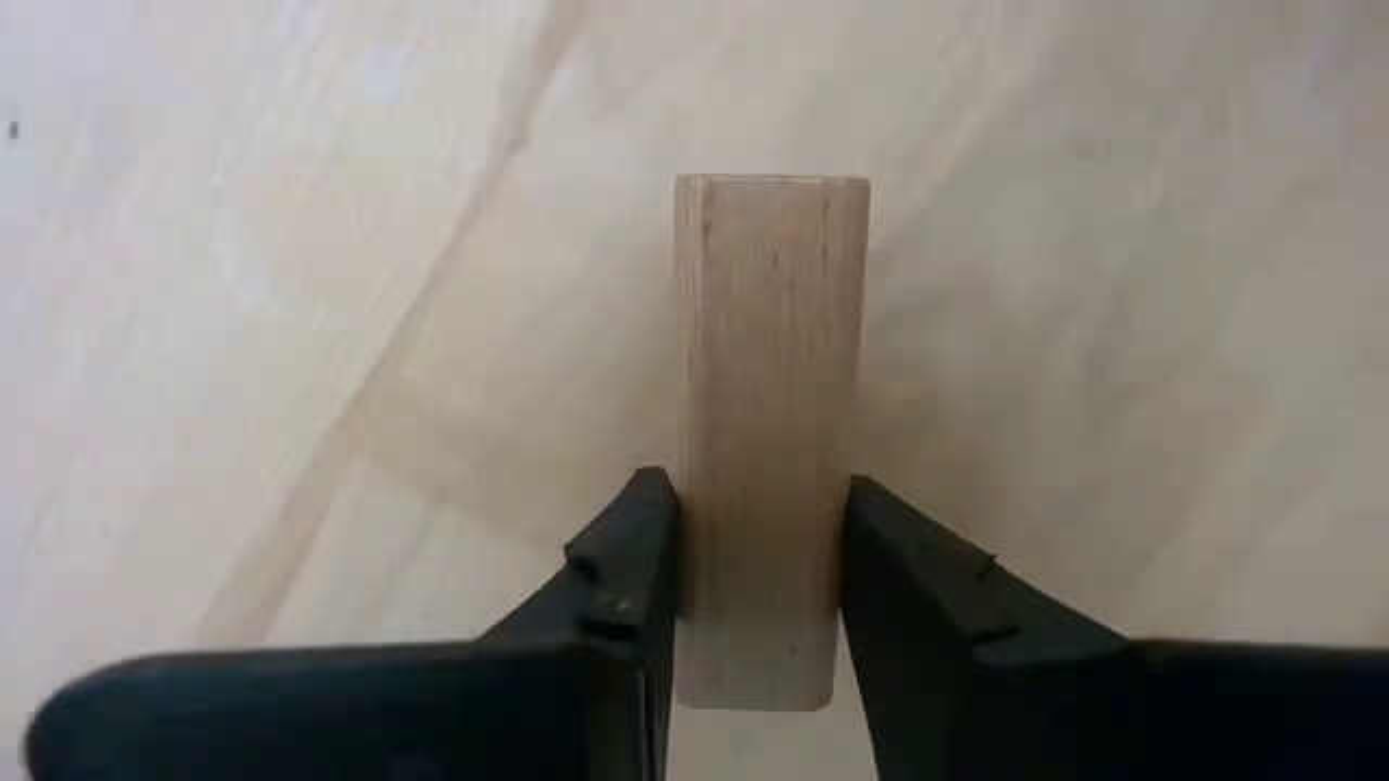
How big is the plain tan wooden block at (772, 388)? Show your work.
Real size ≈ 7.4 cm
Opposite edges: (772, 176), (772, 708)
Size in pixels = 708 - 176 = 532 px
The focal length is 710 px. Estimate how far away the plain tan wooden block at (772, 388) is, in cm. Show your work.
Distance from the camera = focal length * real size / size in pixels = 710 * 7.4 / 532 = 9.9 cm
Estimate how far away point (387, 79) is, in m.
0.116
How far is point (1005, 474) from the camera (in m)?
0.126
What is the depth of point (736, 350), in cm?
9.3
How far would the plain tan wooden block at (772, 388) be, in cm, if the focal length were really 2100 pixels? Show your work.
Distance from the camera = focal length * real size / size in pixels = 2100 * 7.4 / 532 = 29.2 cm
